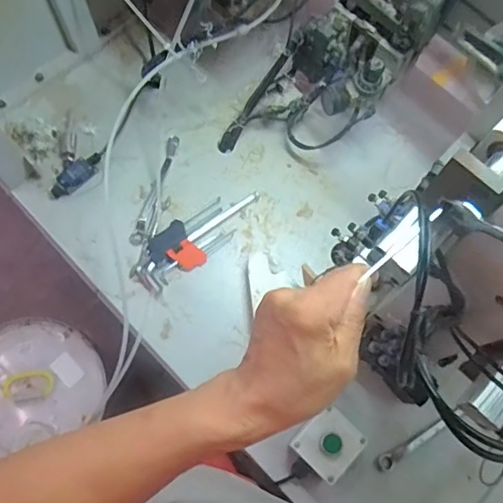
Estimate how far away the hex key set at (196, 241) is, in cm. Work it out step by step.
Edges: (138, 279), (256, 192)
True size ≈ 23.2 cm
Size in the image = sqrt((256 - 138)^2 + (279 - 192)^2) = 147 px
Focal length ≈ 520 px
Depth = focal length * true size / size in the image = 520 * 23.2 / 147 = 82.1 cm
